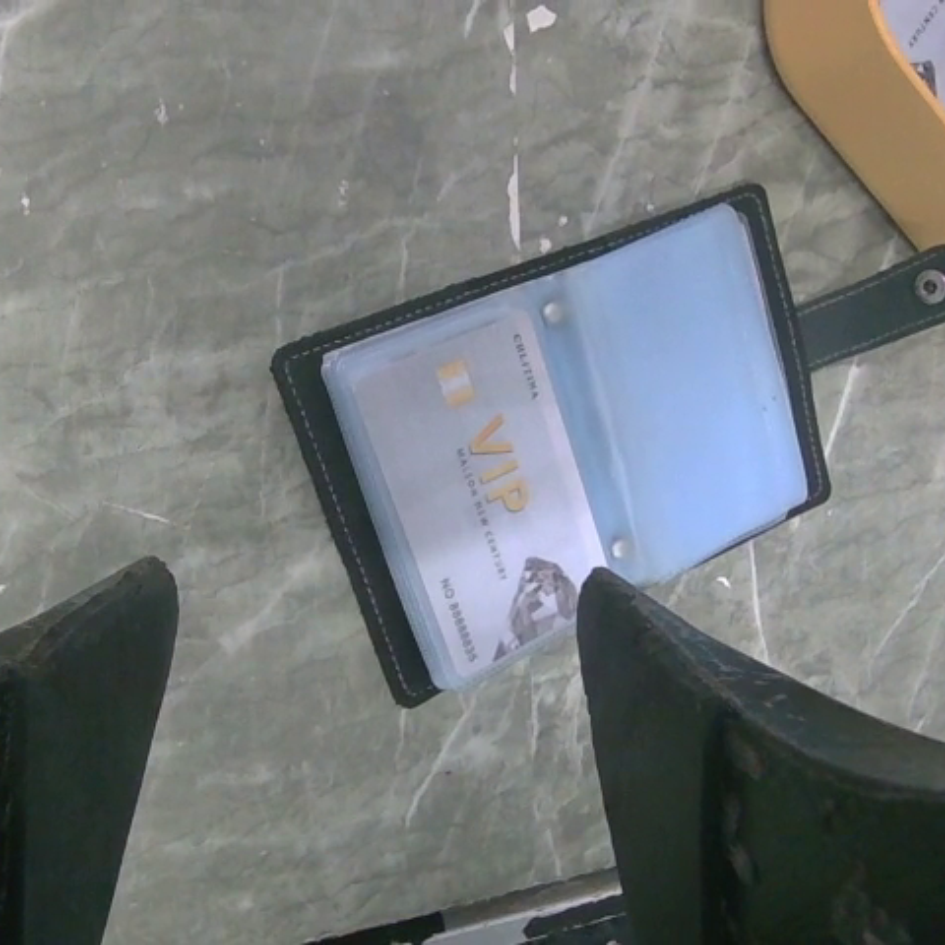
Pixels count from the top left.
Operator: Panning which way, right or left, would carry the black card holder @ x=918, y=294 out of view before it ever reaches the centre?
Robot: Left.
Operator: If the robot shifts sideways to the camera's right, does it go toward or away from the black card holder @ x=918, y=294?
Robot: Toward.
